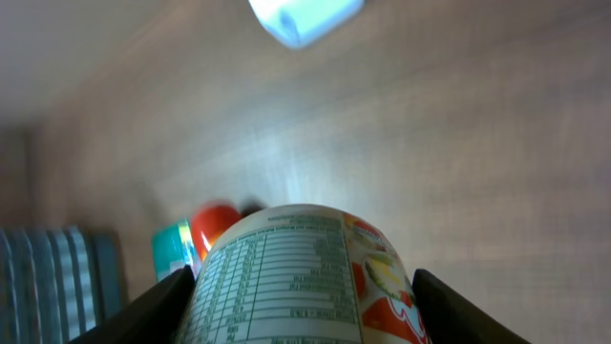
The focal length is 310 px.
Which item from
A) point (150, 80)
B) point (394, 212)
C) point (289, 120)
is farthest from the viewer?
point (150, 80)

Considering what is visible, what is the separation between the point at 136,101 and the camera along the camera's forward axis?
1.550 ft

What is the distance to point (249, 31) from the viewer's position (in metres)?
0.346

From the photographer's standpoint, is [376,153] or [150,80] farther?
[150,80]

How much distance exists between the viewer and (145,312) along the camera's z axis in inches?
2.60

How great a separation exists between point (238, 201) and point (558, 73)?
30.8 centimetres

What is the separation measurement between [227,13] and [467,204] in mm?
327

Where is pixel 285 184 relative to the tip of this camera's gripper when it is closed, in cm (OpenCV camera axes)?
(-1.7, -2.1, 22.9)

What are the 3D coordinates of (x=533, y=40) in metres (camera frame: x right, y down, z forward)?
(0.158, -0.090, 0.210)

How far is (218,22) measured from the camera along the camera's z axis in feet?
1.223

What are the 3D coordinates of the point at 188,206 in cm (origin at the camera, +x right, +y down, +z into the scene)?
(-15.1, 4.7, 41.1)

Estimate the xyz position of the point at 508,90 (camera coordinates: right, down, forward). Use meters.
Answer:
(0.147, -0.058, 0.219)

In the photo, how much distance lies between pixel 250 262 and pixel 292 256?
10 mm

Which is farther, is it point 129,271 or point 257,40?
point 129,271

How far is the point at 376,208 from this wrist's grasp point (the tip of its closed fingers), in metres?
0.189

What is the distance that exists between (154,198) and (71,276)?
172mm

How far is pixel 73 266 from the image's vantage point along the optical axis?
0.463 metres

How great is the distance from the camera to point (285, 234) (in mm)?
79

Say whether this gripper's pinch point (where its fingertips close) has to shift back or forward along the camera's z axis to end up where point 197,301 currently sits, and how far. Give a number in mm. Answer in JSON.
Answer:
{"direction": "back", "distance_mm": 21}

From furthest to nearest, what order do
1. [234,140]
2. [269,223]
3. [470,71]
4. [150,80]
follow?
[150,80] > [234,140] > [470,71] > [269,223]

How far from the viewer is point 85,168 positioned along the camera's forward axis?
57.0 centimetres

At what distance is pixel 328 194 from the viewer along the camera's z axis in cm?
29.7

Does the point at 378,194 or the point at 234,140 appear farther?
the point at 234,140

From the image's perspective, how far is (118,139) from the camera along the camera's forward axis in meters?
0.503

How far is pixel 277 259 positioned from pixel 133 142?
19.19 inches

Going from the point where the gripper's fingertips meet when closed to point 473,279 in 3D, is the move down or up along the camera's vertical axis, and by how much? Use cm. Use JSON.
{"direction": "down", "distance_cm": 4.7}
